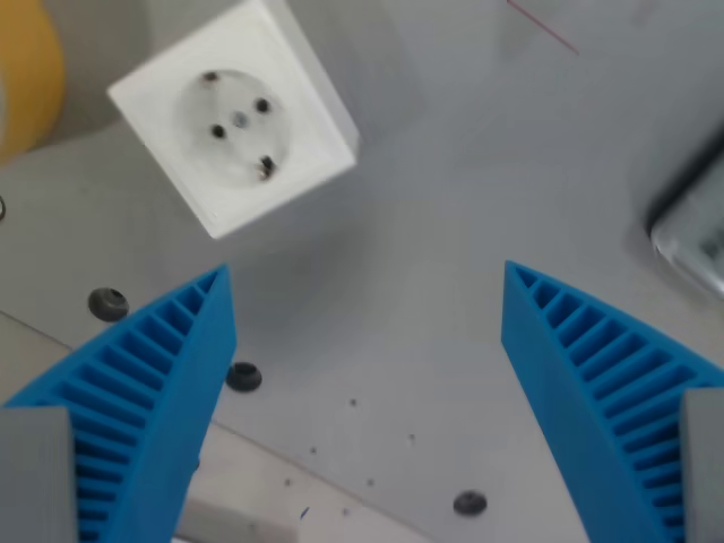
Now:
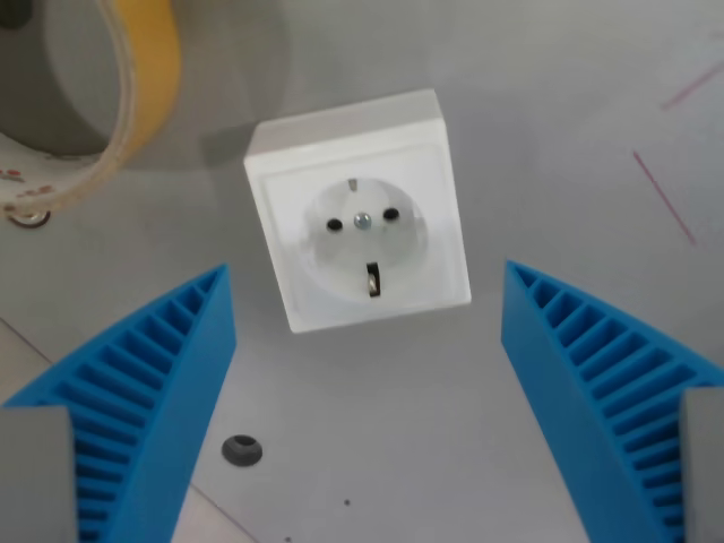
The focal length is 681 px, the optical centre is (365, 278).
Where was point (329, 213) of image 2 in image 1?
[207, 120]
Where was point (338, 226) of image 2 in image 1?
[222, 132]
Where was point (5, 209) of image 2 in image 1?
out of view
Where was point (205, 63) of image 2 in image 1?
[75, 28]
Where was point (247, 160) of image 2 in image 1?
[110, 89]
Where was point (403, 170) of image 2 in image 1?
[242, 54]
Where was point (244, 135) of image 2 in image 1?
hidden
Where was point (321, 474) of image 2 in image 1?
[319, 380]
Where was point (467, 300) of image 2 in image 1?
[350, 162]
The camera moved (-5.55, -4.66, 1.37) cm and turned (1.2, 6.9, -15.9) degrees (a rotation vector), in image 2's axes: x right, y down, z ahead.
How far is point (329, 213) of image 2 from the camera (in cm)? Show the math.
Match in image 1: (207, 120)
Lens distortion: small
Corrected for the turn = (207, 120) rotated by (-1.2, -6.9, 15.9) degrees = (169, 80)
Parallax in x = 169 - 329 = -160 px
Pixels from centre = 169 - 365 = -196 px
Depth = (focal length * move right - pixels from centre * move ahead) / parallax = (681 * (-5.55) - (-196) * 1.37) / (-160) = (-3779.55 - (-268.52)) / (-160) = -3511.03 / (-160) = 21.9 cm
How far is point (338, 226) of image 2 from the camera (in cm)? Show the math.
Match in image 1: (222, 132)
Lens distortion: small
Corrected for the turn = (222, 132) rotated by (-1.2, -6.9, 15.9) degrees = (181, 97)
Parallax in x = 181 - 338 = -157 px
Pixels from centre = 181 - 365 = -184 px
Depth = (focal length * move right - pixels from centre * move ahead) / parallax = (681 * (-5.55) - (-184) * 1.37) / (-157) = (-3779.55 - (-252.08)) / (-157) = -3527.47 / (-157) = 22.5 cm
